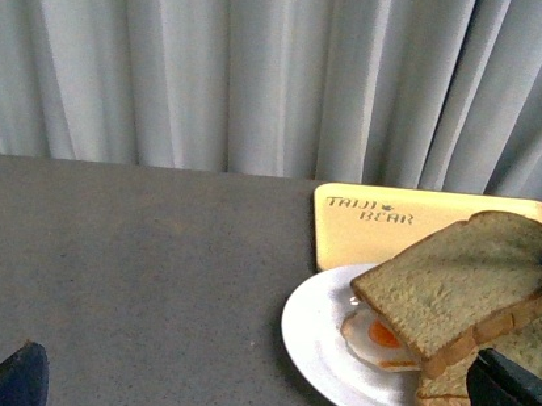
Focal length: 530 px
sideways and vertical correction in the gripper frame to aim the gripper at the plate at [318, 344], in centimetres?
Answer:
8.3 centimetres to the right; 21.3 centimetres down
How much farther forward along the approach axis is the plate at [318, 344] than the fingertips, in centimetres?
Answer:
25.8 centimetres
